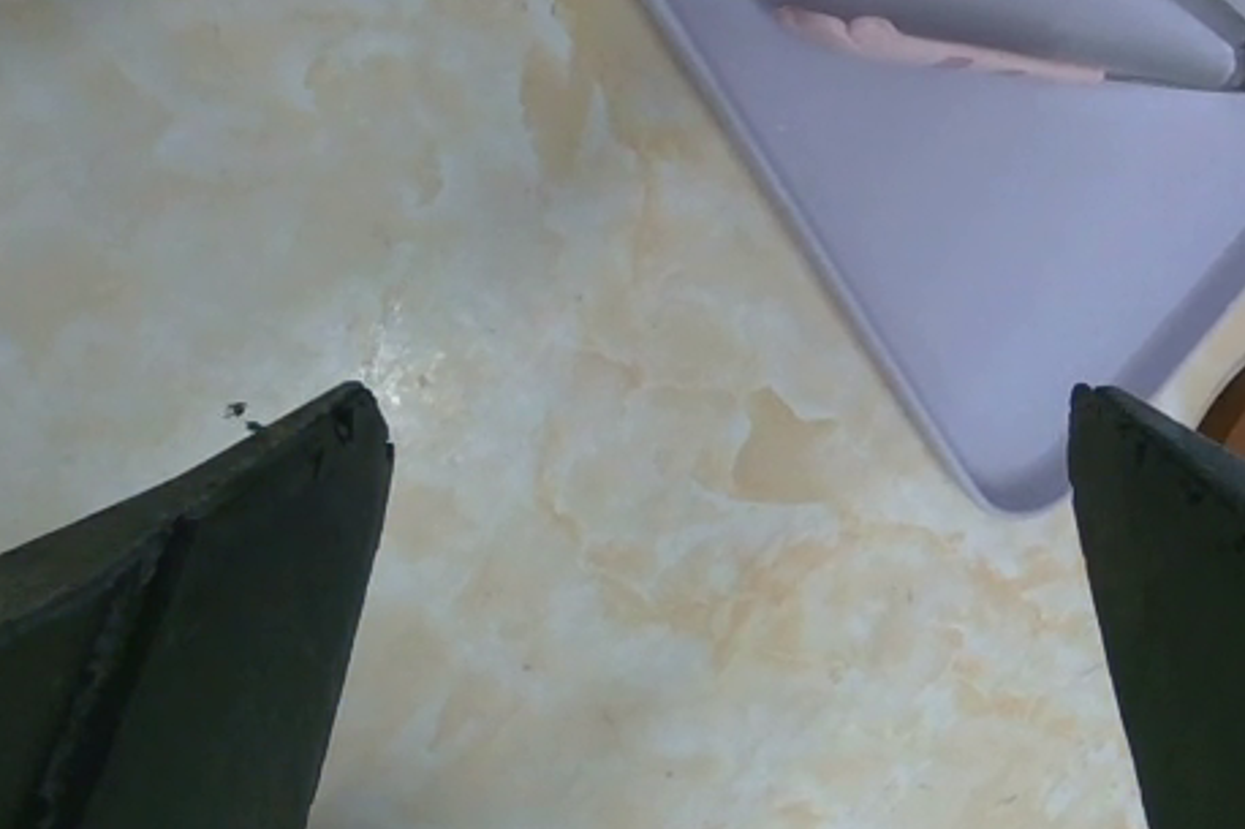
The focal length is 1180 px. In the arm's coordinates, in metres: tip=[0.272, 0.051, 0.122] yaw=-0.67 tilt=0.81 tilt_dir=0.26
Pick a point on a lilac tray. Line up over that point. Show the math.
Lilac tray: at (1039, 221)
Going straight down, the gripper lands at: (436, 242)
Gap right in the picture ≈ 0.174 m
Gap up in the picture ≈ -0.015 m
Picture right, in the arm's axes = (cos(yaw), sin(yaw)) = (cos(-0.67), sin(-0.67)) = (0.784, -0.621)
Picture up, in the arm's axes = (-sin(yaw), cos(yaw)) = (0.621, 0.784)
Move = gap right · picture right + gap up · picture up = 0.174 · (0.784, -0.621) + (-0.015) · (0.621, 0.784) = (0.127, -0.120) m
New position = tip + move = (0.272, 0.051) + (0.127, -0.120) = (0.399, -0.069) m
Distance to move = √(0.127² + (-0.120)²) = 0.175 m
Lined up before the move (within 0.02 m)? 0.175 ≥ 0.02, so no
